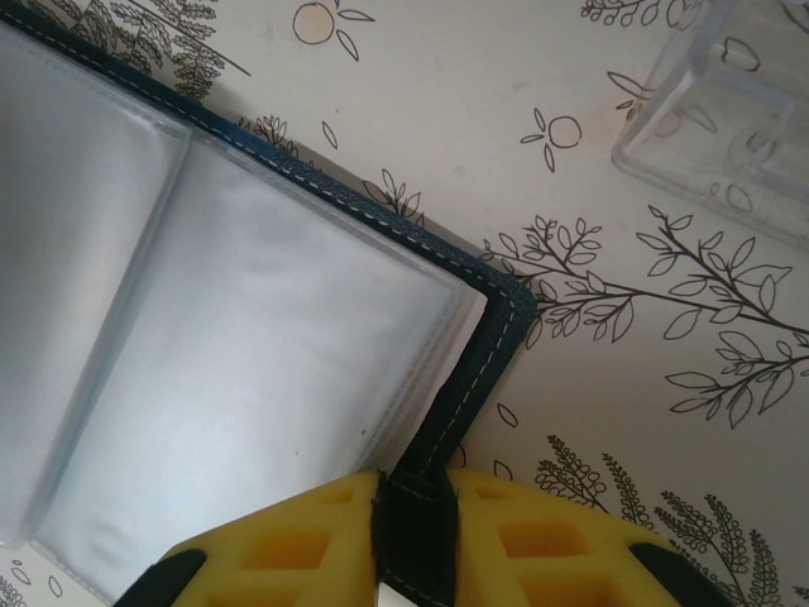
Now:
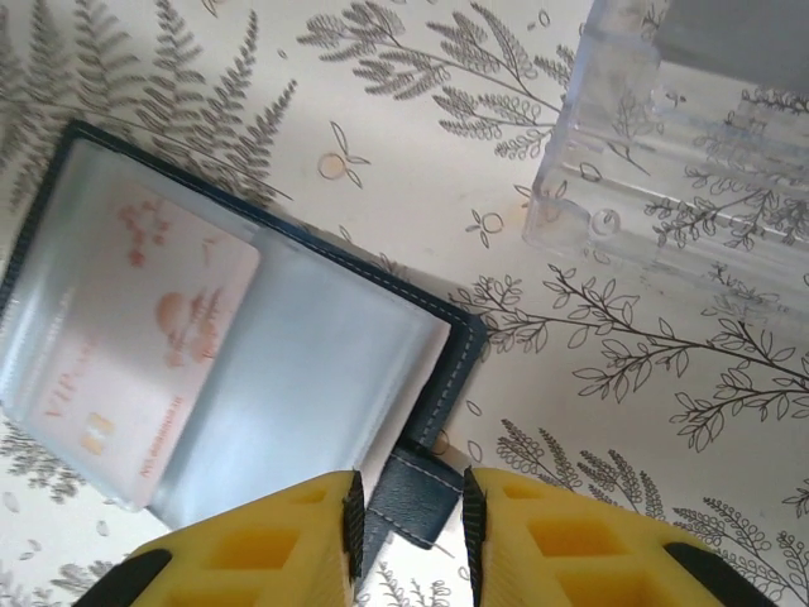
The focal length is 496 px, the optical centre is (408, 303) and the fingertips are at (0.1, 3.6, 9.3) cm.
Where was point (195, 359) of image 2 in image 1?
[72, 321]
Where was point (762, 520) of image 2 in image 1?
out of view
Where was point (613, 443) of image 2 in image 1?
[715, 486]
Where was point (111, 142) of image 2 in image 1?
out of view
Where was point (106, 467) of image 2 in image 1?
out of view
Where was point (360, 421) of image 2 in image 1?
[350, 424]
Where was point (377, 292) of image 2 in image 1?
[369, 240]
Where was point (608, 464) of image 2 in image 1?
[703, 515]
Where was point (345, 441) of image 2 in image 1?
[328, 450]
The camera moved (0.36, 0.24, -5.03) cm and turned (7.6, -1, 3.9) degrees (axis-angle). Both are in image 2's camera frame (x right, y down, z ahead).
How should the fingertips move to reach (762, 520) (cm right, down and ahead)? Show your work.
In image 1: out of view, so can't triangulate
Depth: about 12.3 cm
Right of the camera: about 8.9 cm
Down from the camera: about 5.5 cm
Offset = (right, down, depth) - fingertips = (8.9, 5.5, 12.3) - (0.1, 3.6, 9.3) = (8.8, 1.9, 3.0) cm
Is that point where the fingertips would close? no
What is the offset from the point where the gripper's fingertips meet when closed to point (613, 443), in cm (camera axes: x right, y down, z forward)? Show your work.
In image 1: (715, 486)
Lens distortion: small
Without the rotation = (715, 486) rotated by (-7.6, 1, -3.9) degrees = (761, 544)
Shift in x = 761 - 613 = 148 px
Pixels from centre = 761 - 408 = 353 px
Depth = (focal length * move right - pixels from centre * move ahead) / shift = (496 * 0.36 - 353 * (-5.03)) / 148 = (178.56 - (-1775.59)) / 148 = 1954.15 / 148 = 13.2 cm
Right of the camera = (x - centre x) * depth / focal length = (613 - 408) * 13.2 / 496 = 5.5 cm
Down from the camera = (y - centre y) * depth / focal length = (443 - 303) * 13.2 / 496 = 3.7 cm
Offset = (right, down, depth) - fingertips = (5.5, 3.7, 13.2) - (0.1, 3.6, 9.3) = (5.4, 0.1, 3.9) cm
Is that point where the fingertips would close? no
